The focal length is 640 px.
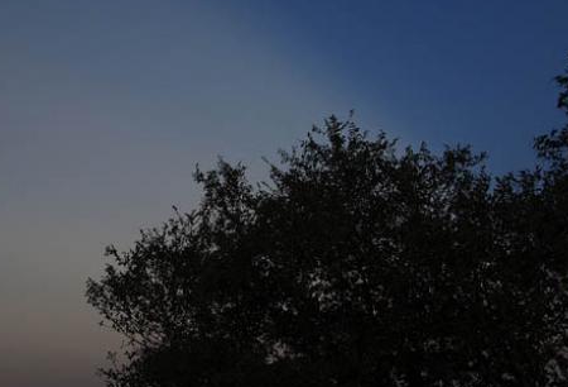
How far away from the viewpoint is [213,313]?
22042 mm

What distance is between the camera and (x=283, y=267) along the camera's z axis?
21095mm

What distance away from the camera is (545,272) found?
19.7 m

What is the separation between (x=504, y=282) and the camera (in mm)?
19737

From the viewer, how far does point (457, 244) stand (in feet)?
65.8

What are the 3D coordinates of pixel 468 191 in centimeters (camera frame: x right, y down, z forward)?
(597, -6, 2179)

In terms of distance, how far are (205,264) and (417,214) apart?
7.26 metres

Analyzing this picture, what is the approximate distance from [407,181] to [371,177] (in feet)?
4.03

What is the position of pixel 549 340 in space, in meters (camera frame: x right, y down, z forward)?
(7.73, 4.32, 19.87)

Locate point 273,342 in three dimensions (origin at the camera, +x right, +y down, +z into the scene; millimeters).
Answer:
(-388, 5015, 21845)

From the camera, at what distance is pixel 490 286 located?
20197mm

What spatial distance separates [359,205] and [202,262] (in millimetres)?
5709

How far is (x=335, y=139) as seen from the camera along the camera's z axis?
23.0 m

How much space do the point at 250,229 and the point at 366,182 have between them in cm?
428

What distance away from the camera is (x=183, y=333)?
2171cm

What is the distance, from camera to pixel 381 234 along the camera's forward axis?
70.0ft

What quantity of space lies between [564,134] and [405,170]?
16.4ft
